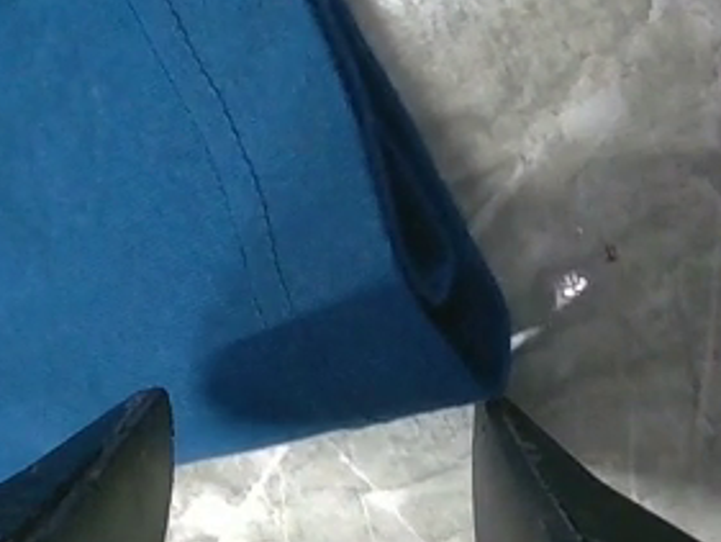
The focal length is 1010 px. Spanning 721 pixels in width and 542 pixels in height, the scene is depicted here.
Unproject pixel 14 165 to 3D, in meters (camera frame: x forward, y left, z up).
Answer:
(0.167, 0.058, 0.017)

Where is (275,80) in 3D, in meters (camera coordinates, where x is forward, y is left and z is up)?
(0.138, 0.012, 0.026)

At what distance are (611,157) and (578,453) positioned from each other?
0.150ft

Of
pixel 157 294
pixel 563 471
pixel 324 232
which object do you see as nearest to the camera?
pixel 563 471

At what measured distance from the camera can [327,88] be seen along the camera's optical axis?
0.443 ft

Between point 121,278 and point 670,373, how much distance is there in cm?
8.8

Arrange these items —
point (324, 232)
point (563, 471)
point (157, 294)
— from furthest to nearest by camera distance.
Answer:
point (157, 294), point (324, 232), point (563, 471)

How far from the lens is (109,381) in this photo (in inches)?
7.01

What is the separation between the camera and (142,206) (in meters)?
0.159

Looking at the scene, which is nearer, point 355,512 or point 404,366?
point 404,366

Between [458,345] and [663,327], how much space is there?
2.9cm

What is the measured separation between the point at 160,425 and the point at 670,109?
0.261 ft

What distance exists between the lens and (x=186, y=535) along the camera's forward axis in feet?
0.651

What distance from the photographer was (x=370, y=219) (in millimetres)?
140

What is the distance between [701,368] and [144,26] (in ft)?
0.296

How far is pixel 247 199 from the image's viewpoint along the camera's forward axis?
149mm

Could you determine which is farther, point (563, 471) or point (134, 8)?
point (134, 8)

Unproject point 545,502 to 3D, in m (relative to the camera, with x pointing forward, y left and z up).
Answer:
(0.100, -0.018, -0.023)

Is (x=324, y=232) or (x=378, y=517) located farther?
(x=378, y=517)

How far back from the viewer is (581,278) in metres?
0.134

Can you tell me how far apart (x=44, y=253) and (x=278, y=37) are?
0.064 meters

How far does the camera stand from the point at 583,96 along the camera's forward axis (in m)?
0.123

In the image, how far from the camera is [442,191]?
137 mm
